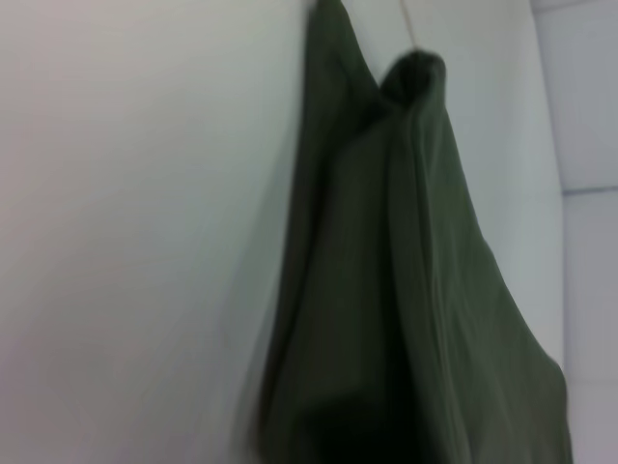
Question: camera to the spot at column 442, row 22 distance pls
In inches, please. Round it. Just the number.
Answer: 15

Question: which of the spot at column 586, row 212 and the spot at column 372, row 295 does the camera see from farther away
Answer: spot at column 586, row 212

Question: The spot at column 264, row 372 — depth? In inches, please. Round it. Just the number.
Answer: 7

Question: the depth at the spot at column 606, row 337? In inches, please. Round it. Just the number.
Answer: 38

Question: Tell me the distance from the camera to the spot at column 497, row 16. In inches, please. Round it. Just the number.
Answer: 24

